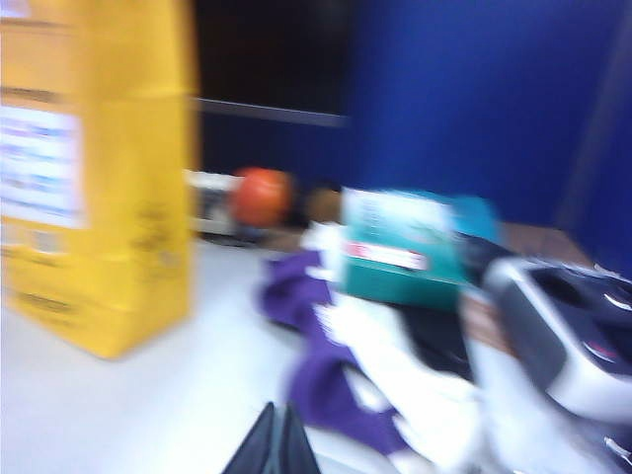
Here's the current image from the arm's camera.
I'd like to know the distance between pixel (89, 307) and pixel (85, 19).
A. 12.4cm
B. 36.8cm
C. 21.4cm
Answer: C.
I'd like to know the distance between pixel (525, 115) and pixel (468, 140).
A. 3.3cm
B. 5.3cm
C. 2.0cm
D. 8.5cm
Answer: D.
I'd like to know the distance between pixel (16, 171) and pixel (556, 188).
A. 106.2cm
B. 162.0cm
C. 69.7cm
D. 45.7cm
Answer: C.
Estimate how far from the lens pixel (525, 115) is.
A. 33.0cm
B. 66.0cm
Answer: B.
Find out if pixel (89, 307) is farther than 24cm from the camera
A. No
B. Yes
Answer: B.
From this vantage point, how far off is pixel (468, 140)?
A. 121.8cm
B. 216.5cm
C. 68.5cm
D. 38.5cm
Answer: C.
